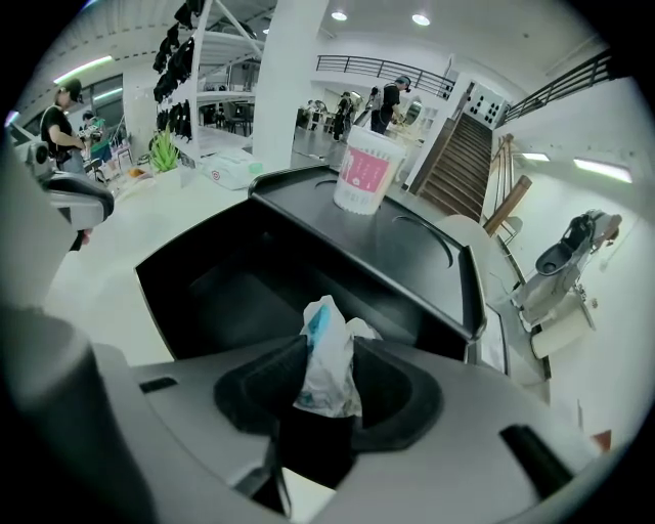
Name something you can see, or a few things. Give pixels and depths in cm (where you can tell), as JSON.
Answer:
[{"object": "box", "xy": [184, 276]}, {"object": "pink-and-white cup", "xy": [363, 170], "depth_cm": 12.2}, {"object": "crumpled white packet", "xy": [328, 368], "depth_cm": 9.0}]

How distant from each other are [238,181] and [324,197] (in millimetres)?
191

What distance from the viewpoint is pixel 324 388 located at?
87 millimetres

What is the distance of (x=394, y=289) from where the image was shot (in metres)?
0.11

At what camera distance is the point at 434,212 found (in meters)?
2.13

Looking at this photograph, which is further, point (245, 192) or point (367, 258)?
point (245, 192)

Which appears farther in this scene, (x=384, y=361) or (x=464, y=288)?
(x=464, y=288)

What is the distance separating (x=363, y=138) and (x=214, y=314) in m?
0.21

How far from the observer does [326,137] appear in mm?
3359

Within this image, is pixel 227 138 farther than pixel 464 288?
Yes

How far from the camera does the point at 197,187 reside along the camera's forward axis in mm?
238

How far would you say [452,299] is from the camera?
111mm

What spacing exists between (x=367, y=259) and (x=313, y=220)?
0.06 metres

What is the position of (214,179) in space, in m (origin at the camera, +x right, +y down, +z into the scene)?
(-0.235, -0.168, 0.247)

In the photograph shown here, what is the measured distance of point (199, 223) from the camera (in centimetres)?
10.5

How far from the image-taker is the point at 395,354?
0.07 metres

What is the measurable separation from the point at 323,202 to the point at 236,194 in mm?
202

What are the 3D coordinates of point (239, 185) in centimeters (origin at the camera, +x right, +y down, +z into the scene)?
(-16.7, -14.1, 24.3)
